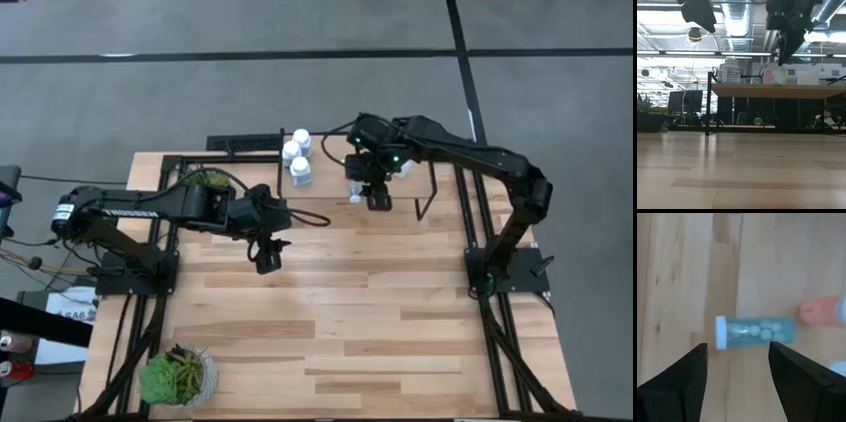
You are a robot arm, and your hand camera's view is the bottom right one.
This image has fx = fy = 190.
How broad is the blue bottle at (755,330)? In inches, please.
Approx. 0.9 in.
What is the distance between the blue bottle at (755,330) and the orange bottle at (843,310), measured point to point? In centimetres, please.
Approx. 6.4 cm.
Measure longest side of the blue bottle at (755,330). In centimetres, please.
Approx. 6.9 cm.
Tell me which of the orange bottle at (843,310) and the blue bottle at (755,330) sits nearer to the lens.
The orange bottle.
